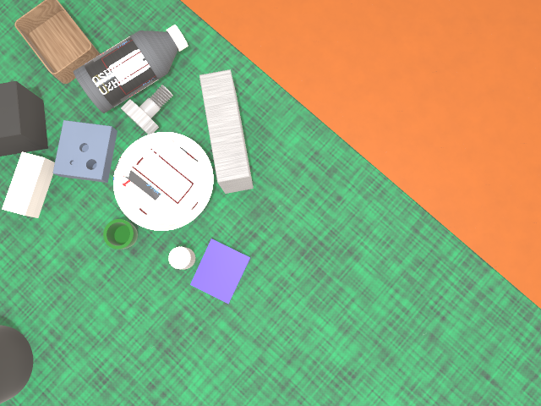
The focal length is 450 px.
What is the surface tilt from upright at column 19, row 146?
0°
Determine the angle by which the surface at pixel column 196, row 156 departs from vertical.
42°
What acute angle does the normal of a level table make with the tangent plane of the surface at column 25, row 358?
0°
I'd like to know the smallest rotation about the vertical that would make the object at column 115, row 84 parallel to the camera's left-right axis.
34°
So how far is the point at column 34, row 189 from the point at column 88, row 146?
8.1 centimeters
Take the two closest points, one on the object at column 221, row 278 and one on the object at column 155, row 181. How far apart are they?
3.7 centimeters
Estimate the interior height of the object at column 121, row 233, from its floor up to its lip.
2.2 centimeters
